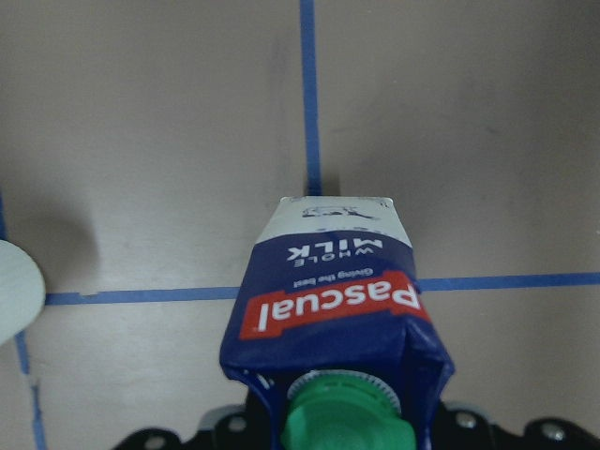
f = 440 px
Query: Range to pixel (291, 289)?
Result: The depth is 151 mm.
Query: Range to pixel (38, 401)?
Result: The depth is 364 mm.
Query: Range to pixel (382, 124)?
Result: The depth is 315 mm.
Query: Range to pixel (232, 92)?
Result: The depth is 312 mm.
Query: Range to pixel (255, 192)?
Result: The depth is 326 mm.
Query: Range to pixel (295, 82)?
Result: The depth is 310 mm.
